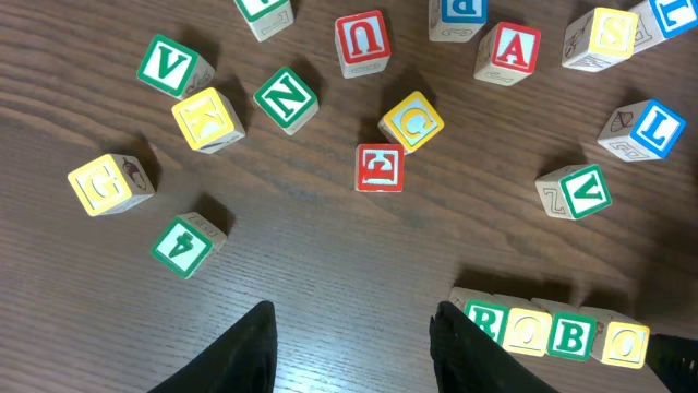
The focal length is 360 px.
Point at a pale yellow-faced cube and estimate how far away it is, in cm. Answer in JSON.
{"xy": [110, 181], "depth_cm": 21.7}
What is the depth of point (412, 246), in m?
0.26
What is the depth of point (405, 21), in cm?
25.3
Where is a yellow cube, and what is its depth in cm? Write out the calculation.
Pixel: (410, 124)
Edge pixels: (397, 106), (425, 142)
Span in the image = sqrt((425 - 397)**2 + (142 - 106)**2) = 46 px
Physical span ~ 2.9 cm
Distance = focal length * physical span / span in the image = 360 * 2.9 / 46 = 22.7 cm
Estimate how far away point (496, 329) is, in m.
0.23
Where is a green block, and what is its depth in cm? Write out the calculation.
Pixel: (570, 343)
Edge pixels: (567, 358), (576, 314)
Span in the image = sqrt((576 - 567)**2 + (358 - 314)**2) = 45 px
Physical span ~ 3.1 cm
Distance = focal length * physical span / span in the image = 360 * 3.1 / 45 = 24.8 cm
